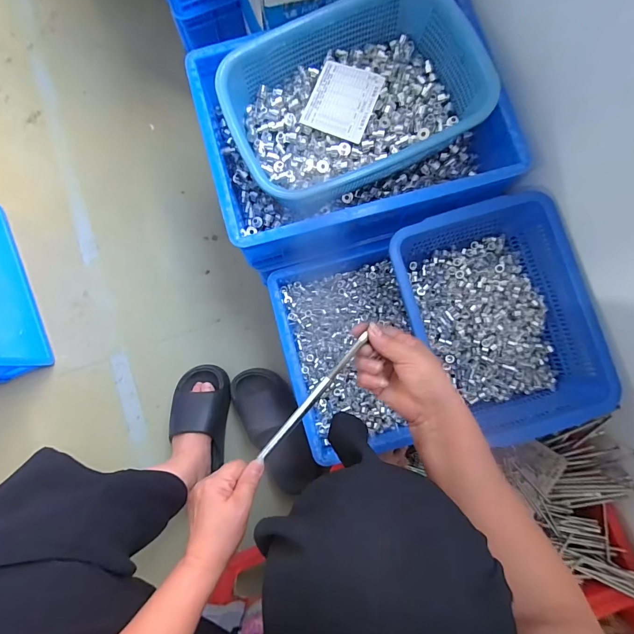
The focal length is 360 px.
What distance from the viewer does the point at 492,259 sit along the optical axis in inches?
22.48

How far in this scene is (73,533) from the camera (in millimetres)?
349

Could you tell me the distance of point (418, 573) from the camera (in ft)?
0.66

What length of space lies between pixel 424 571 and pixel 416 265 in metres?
0.44

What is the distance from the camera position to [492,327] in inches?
20.59

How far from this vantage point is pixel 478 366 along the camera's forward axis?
54.5 cm

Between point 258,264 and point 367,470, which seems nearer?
point 367,470

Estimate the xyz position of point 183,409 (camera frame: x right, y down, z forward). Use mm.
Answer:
(-253, 176, 658)

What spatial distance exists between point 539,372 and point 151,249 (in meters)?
0.78

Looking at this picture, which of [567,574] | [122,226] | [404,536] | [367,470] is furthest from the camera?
[122,226]

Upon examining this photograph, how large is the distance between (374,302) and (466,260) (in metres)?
0.15

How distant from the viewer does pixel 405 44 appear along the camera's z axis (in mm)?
568

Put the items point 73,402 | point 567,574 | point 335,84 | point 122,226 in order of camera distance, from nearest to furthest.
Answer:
point 567,574 → point 335,84 → point 73,402 → point 122,226

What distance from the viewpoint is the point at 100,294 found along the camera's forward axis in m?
0.77

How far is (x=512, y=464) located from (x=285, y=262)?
489 millimetres

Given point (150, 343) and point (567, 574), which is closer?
point (567, 574)

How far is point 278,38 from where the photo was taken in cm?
51.6

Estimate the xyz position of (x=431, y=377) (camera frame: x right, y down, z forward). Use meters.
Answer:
(0.118, 0.063, 0.379)

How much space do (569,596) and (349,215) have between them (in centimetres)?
43.8

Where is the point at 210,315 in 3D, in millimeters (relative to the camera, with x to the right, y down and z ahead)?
(-236, -1, 773)

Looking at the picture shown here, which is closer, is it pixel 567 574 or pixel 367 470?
pixel 367 470

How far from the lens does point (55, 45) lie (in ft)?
2.87

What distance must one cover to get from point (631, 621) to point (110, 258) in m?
1.16
